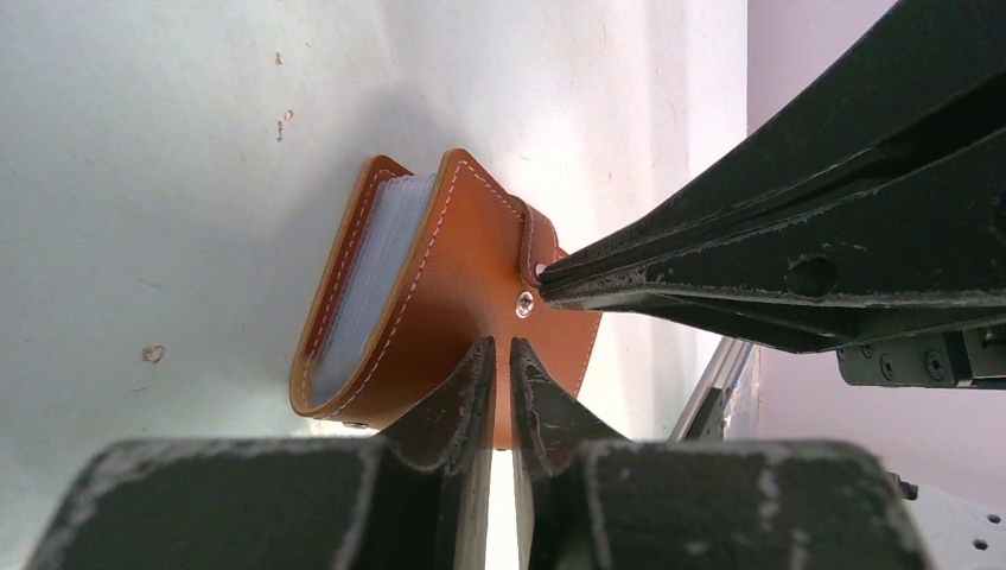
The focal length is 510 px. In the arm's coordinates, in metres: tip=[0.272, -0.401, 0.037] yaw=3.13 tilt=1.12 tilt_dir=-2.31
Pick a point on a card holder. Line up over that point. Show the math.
Card holder: at (479, 248)
Going straight down, the gripper lands at: (425, 333)
Gap right in the picture ≈ -0.008 m (as if seen from straight overhead; perspective puts the point's pixel right of the landing spot)
Gap up in the picture ≈ 0.029 m
Picture right, in the arm's axes = (cos(yaw), sin(yaw)) = (cos(3.13), sin(3.13)) = (-1.000, 0.012)
Picture up, in the arm's axes = (-sin(yaw), cos(yaw)) = (-0.012, -1.000)
Move = gap right × picture right + gap up × picture up = -0.008 × (-1.000, 0.012) + 0.029 × (-0.012, -1.000) = (0.008, -0.029) m
Target = tip + move = (0.272, -0.401) + (0.008, -0.029) = (0.280, -0.430) m
Distance to move = √(0.008² + (-0.029)²) = 0.030 m
Lined up before moving (within 0.02 m)? 0.030 ≥ 0.02, so no
